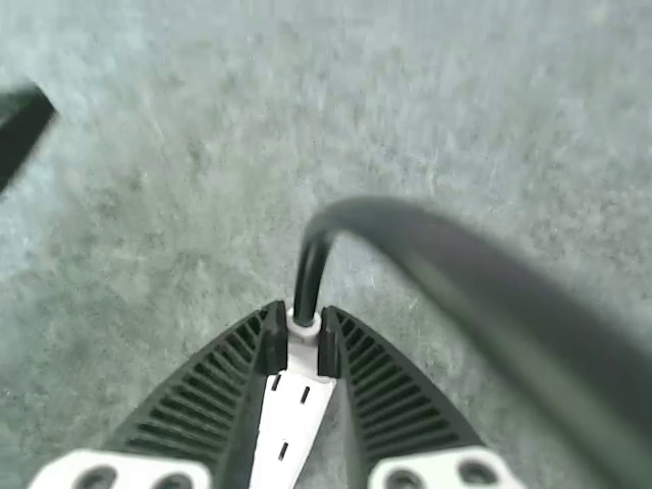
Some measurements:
Between point 544,471 and point 527,173, the nearer to the camera turns out to be point 544,471.
From where the picture was taken, point 104,180 is about 23 centimeters away.
Point 130,228 has a depth from the camera of 22 centimeters.
Relative to the camera, point 78,381 sits at a depth of 20 centimeters.
From the lens, point 395,161 is about 23 centimeters away.
